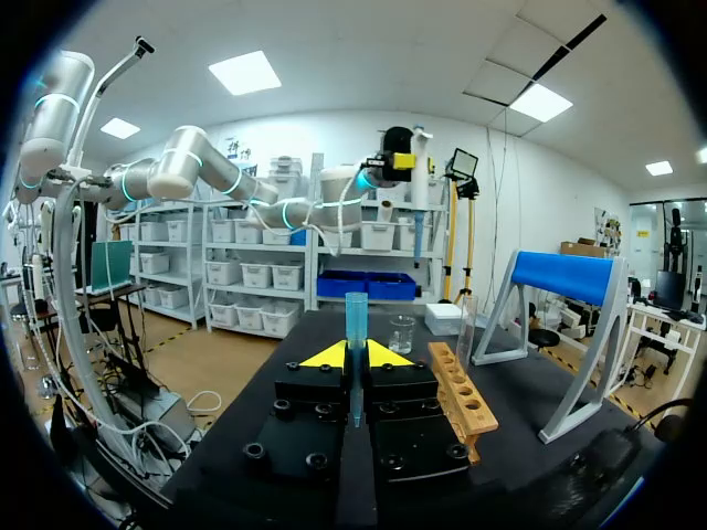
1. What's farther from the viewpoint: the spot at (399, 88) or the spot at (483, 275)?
the spot at (483, 275)
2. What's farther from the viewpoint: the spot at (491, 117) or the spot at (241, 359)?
the spot at (491, 117)
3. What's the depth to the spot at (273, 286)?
215 cm
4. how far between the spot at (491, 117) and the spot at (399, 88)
120 cm
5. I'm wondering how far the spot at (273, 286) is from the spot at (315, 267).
51 cm
